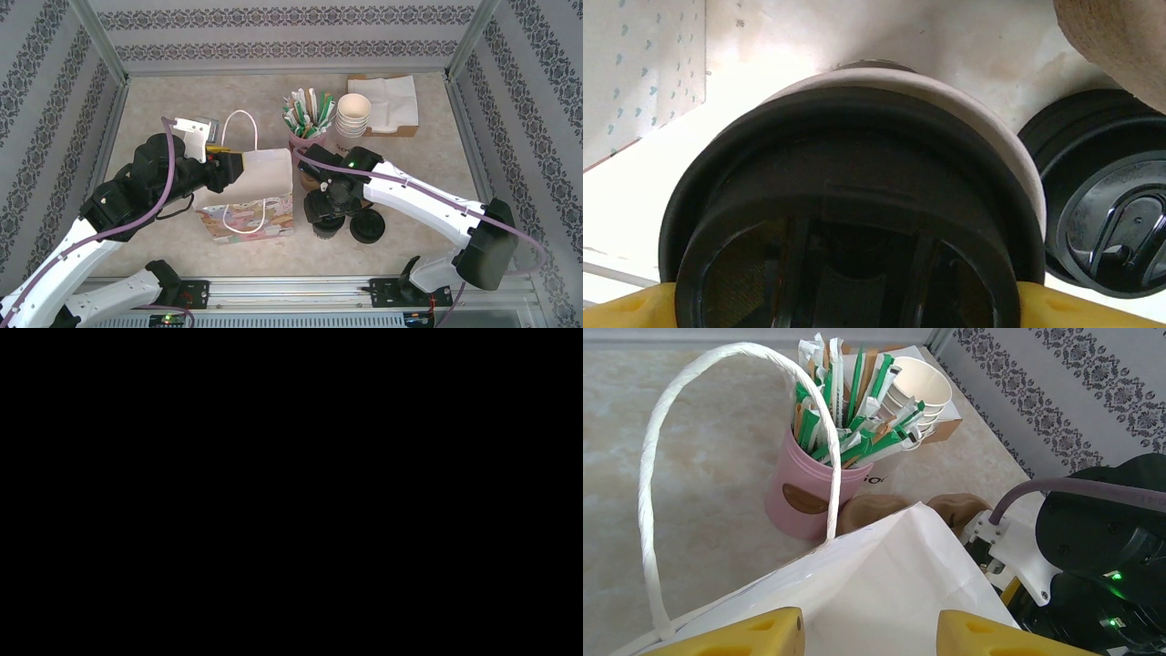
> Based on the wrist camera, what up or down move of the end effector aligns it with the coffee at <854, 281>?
1.4 cm up
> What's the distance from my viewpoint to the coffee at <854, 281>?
8.0 cm
